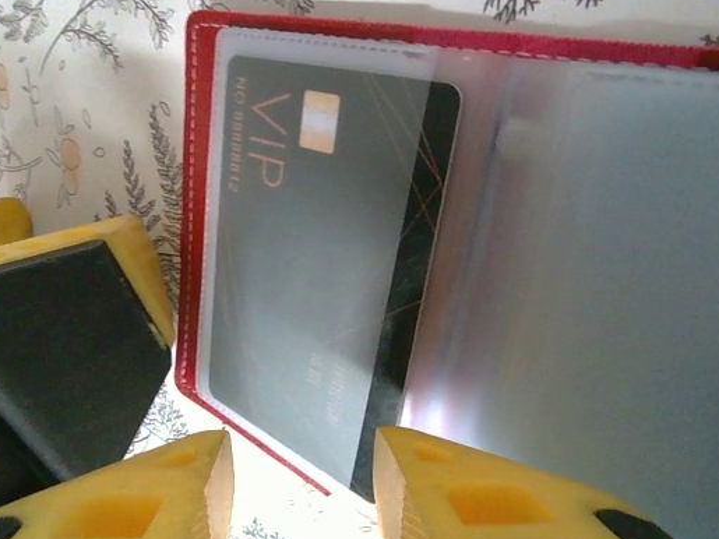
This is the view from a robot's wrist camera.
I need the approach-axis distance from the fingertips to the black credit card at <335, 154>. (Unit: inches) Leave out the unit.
1.4

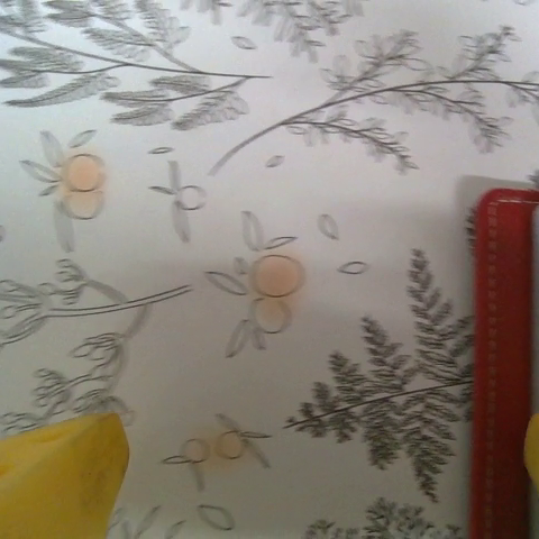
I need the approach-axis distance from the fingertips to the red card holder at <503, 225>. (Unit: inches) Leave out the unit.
1.3

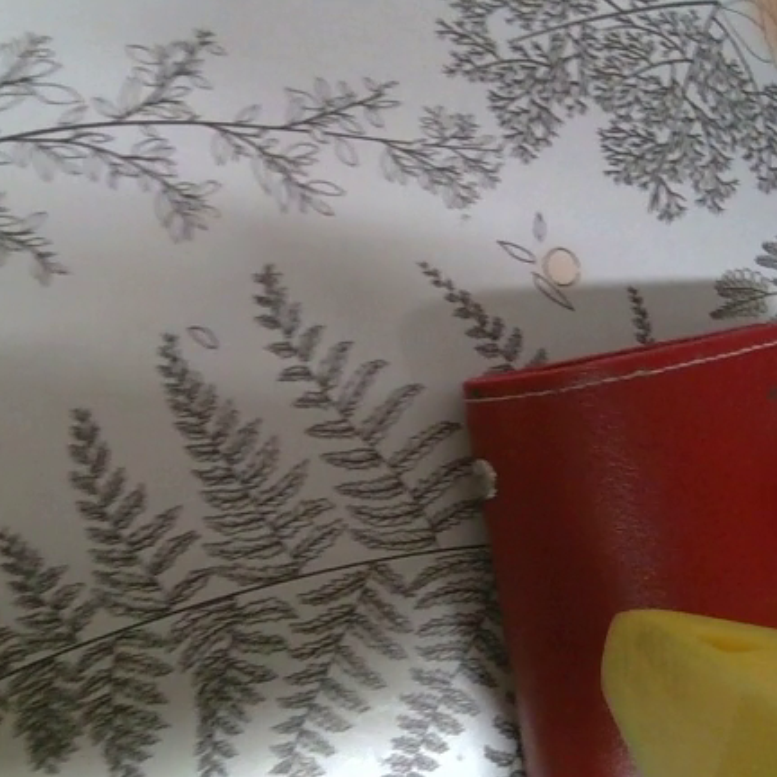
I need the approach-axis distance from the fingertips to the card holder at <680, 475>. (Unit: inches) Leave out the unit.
1.0

